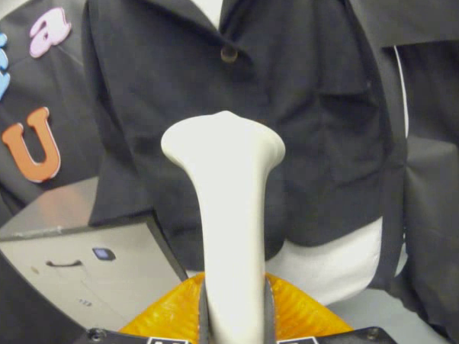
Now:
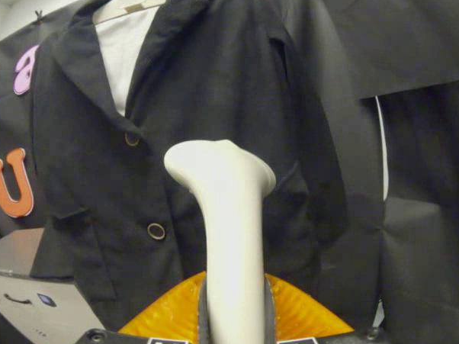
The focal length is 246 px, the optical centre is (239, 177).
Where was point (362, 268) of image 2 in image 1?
[388, 204]
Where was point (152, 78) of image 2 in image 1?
[242, 8]
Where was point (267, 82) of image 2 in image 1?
[338, 21]
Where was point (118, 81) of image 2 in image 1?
[205, 10]
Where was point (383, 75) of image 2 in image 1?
[401, 29]
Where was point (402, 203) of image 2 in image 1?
[422, 142]
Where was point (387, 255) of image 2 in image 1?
[411, 191]
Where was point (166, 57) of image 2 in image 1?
out of view
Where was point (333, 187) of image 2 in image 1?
[384, 110]
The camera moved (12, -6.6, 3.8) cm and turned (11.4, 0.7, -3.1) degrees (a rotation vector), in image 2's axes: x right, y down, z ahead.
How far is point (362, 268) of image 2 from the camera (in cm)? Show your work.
Same point in image 1: (388, 204)
Lens distortion: too large to triangulate
Depth ≈ 79.7 cm
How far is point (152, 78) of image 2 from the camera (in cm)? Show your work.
Same point in image 1: (242, 8)
Lens distortion: too large to triangulate
Depth ≈ 26.1 cm
